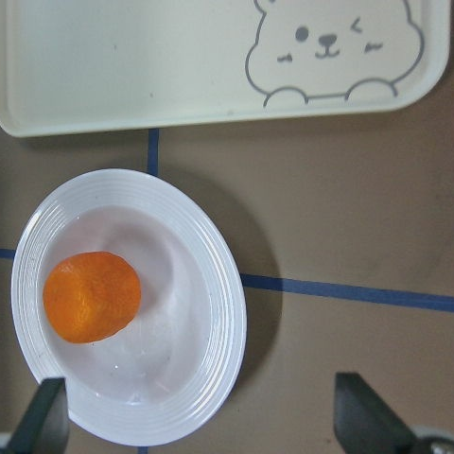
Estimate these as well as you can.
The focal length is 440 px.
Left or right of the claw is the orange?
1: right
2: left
2
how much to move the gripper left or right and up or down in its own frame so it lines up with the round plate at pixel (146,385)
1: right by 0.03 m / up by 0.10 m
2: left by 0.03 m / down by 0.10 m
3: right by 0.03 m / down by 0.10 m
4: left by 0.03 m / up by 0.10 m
2
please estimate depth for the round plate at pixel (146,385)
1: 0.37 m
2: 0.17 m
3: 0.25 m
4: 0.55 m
1
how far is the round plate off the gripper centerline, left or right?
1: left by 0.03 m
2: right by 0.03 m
1
